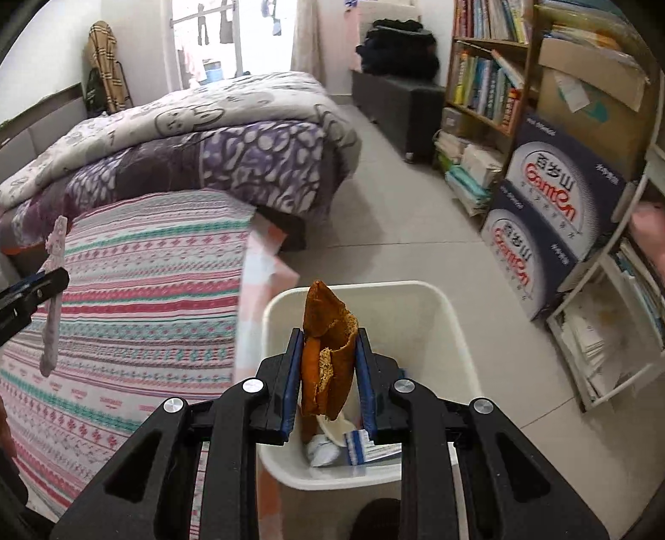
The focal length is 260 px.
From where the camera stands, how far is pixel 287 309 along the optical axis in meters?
0.308

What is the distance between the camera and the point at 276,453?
19.6cm

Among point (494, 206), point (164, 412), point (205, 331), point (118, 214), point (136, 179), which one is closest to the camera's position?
point (164, 412)

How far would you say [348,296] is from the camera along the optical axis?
31.9 cm

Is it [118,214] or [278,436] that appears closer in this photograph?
[278,436]

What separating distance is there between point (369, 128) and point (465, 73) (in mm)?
897

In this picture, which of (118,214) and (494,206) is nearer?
(118,214)

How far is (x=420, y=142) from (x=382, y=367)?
4.018 ft

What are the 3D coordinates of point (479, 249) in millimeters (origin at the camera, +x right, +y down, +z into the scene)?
(481, -67, 762)

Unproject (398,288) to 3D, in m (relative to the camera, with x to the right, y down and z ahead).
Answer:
(0.082, 0.023, 0.320)

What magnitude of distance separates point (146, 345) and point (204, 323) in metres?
0.085

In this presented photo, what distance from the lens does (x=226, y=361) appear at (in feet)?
0.803

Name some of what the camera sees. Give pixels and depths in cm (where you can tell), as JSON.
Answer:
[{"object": "bookshelf", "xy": [487, 72]}, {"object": "white bin", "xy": [373, 473]}, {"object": "orange peel", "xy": [326, 335], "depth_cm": 11.3}]

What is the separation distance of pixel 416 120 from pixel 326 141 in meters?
0.686

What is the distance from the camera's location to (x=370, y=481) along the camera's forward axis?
167mm

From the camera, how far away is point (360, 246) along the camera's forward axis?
0.755 meters

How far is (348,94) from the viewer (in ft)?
6.766

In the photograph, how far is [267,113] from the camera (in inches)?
20.37
